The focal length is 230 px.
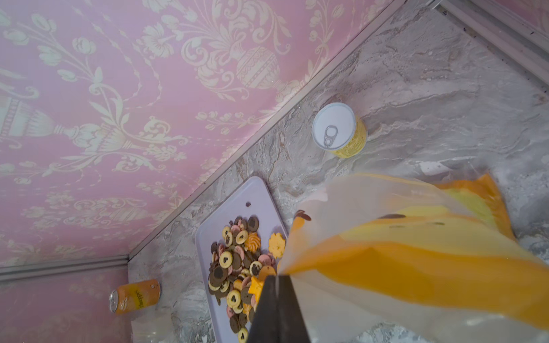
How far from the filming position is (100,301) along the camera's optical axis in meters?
0.795

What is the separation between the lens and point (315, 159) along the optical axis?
17.49 inches

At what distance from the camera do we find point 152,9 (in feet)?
0.934

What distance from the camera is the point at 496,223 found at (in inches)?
10.12

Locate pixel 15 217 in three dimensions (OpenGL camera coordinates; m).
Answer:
(-0.579, -0.094, -0.507)

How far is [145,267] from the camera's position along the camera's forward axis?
2.538ft

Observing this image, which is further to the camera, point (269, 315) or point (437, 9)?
point (437, 9)

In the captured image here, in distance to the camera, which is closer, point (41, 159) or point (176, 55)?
point (176, 55)

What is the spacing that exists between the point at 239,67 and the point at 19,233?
2.179ft

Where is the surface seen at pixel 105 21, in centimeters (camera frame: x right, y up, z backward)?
(-21.4, 17.8, -27.6)

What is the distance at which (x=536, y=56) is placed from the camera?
0.928ft

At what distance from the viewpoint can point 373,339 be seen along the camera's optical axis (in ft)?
1.127

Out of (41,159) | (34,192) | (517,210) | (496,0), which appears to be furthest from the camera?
(34,192)

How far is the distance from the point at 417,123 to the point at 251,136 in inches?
14.53

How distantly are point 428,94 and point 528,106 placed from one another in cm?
10.8

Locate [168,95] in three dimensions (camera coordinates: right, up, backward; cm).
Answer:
(-19.0, 12.8, -39.7)

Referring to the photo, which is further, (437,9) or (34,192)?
(34,192)

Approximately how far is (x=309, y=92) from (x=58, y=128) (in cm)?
46.4

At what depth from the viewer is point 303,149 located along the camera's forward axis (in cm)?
46.4

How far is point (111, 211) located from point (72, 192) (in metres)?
0.134

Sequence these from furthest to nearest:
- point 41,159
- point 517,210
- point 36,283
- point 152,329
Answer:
1. point 36,283
2. point 152,329
3. point 41,159
4. point 517,210

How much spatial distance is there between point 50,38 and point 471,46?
22.22 inches

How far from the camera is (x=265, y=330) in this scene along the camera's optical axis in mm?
69
